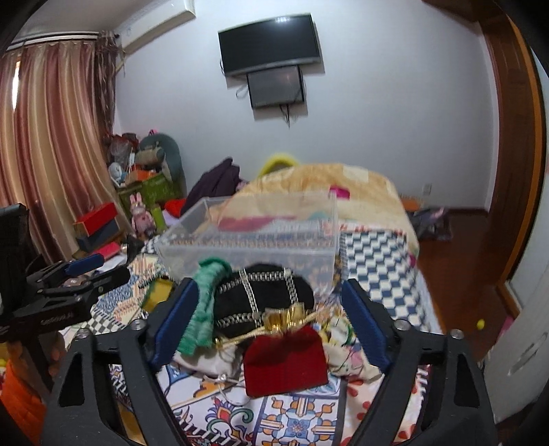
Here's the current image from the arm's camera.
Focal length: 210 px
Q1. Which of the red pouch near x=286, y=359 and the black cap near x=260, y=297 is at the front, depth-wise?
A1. That's the red pouch.

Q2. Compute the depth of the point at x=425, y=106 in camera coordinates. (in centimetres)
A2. 111.5 cm.

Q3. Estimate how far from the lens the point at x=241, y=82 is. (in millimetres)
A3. It's roughly 1372 mm from the lens.

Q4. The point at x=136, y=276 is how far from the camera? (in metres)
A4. About 0.352 m.

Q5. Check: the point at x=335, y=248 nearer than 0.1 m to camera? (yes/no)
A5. no

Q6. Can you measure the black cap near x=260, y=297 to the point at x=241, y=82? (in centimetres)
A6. 168.7 cm or so.

